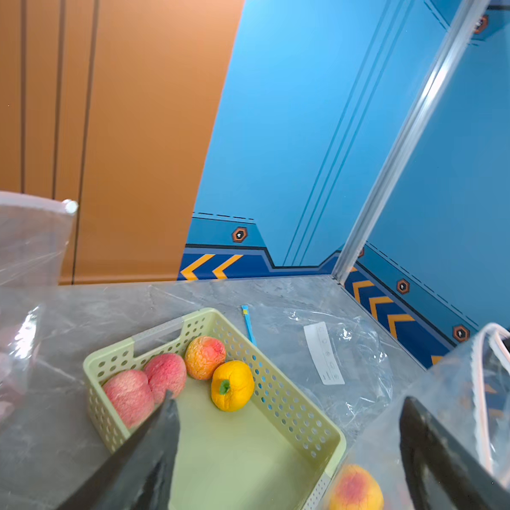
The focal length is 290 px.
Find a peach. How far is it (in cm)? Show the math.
Position in the image: (206, 354)
Edge pixels: (189, 345), (216, 367)
Apparent span = sqrt((216 - 189)^2 + (367 - 345)^2) = 35 px
Real span: about 5.3 cm
Depth = focal length * real span / apparent span = 290 * 5.3 / 35 = 43.9 cm
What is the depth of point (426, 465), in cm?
7.8
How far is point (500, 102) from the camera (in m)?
0.72
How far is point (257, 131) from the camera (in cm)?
61.7
